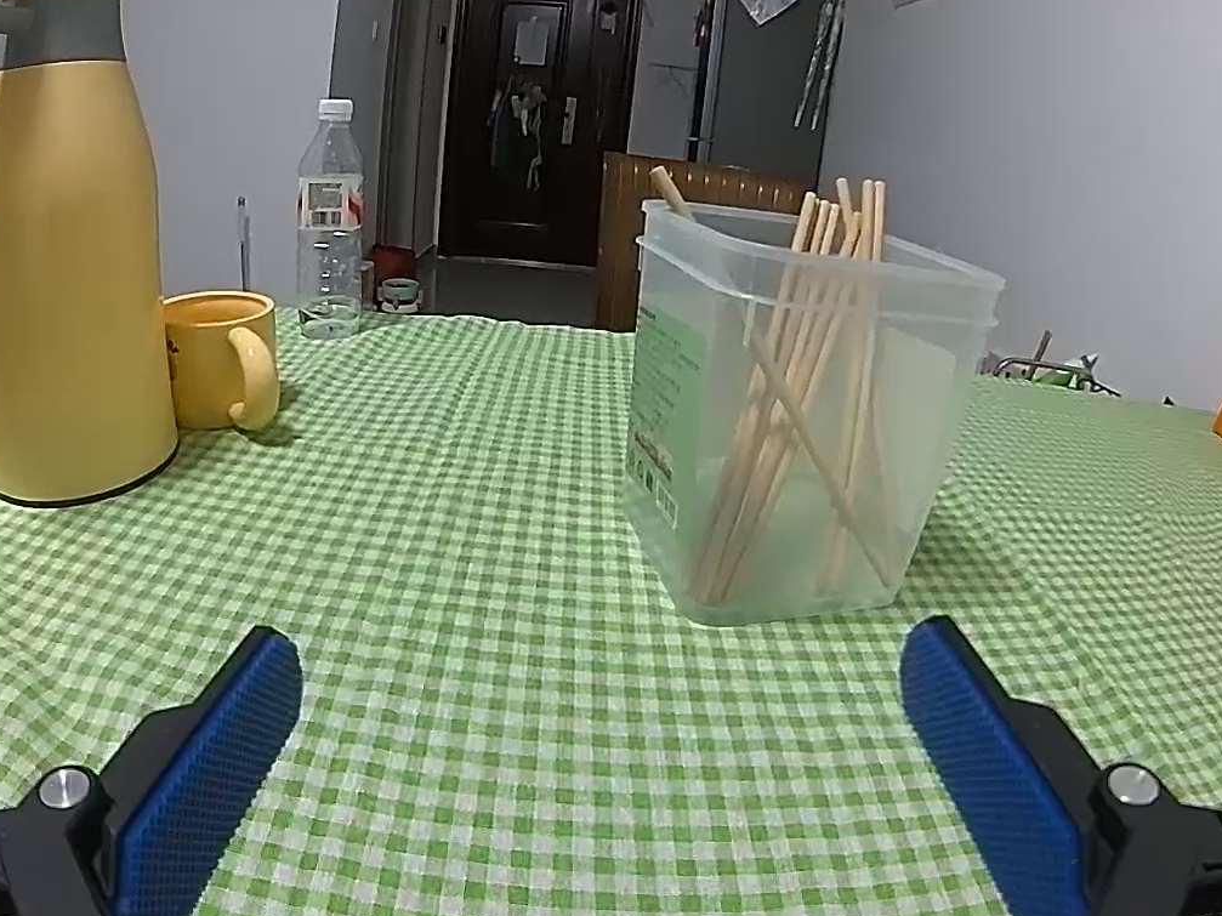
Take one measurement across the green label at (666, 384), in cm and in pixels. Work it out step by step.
Real span ≈ 9.4 cm
Endpoints: (657, 506), (672, 317)
Apparent span = √((672 - 657)² + (506 - 317)²) = 190 px
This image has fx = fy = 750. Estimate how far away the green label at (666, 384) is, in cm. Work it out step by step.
Distance from the camera = focal length × real span / apparent span = 750 × 9.4 / 190 = 37.1 cm
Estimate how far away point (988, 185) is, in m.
1.682
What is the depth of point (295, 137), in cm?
248.9
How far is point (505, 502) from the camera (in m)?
0.431
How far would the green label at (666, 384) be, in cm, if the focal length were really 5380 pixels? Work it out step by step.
Distance from the camera = focal length × real span / apparent span = 5380 × 9.4 / 190 = 266.2 cm
